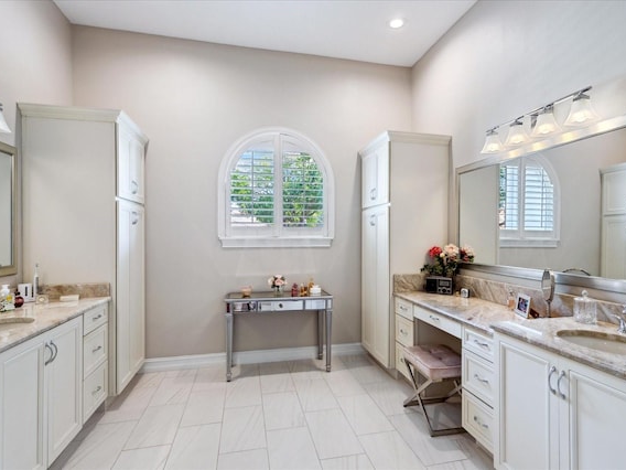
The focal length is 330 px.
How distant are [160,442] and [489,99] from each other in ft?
11.8

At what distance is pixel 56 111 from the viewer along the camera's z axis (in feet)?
8.53

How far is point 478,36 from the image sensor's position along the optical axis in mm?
2851

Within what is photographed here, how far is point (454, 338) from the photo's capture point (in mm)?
2855

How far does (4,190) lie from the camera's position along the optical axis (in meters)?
2.42

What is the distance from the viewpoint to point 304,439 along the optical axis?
2.28 meters

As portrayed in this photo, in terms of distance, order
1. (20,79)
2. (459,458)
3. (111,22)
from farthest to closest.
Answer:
(111,22) > (20,79) > (459,458)

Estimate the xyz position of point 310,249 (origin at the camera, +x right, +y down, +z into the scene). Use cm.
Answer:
(-3, 17, 375)

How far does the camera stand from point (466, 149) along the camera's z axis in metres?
3.02

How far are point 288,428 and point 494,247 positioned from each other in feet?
6.94

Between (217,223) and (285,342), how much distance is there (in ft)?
4.91

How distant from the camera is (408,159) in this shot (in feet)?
10.4

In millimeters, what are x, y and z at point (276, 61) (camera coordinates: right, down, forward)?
(-404, -1921, 3708)

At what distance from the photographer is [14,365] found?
1.64 metres

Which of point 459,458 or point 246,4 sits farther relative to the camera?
point 246,4

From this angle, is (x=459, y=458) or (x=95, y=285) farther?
(x=95, y=285)

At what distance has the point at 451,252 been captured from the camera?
302 centimetres

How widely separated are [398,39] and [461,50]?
0.70 m

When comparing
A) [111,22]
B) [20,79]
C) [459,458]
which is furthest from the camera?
[111,22]

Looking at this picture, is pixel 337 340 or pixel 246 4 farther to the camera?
pixel 337 340

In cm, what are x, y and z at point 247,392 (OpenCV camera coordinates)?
(-58, 140, 299)

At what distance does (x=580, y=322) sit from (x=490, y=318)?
0.48 meters

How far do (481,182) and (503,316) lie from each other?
3.91 feet
